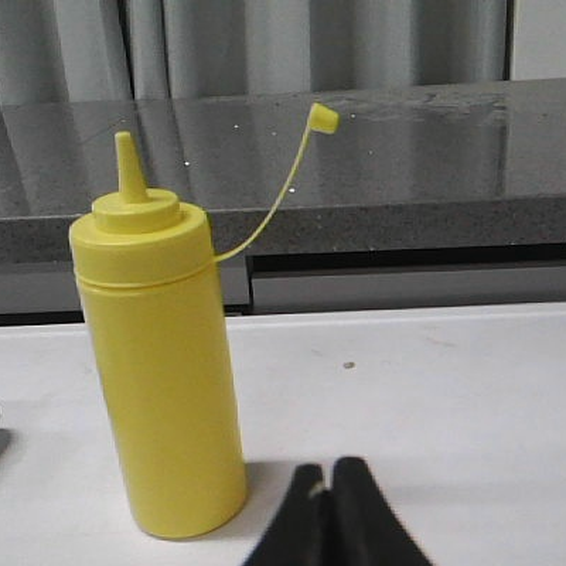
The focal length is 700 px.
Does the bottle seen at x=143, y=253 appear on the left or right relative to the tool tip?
left
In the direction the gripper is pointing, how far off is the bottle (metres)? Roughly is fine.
0.19
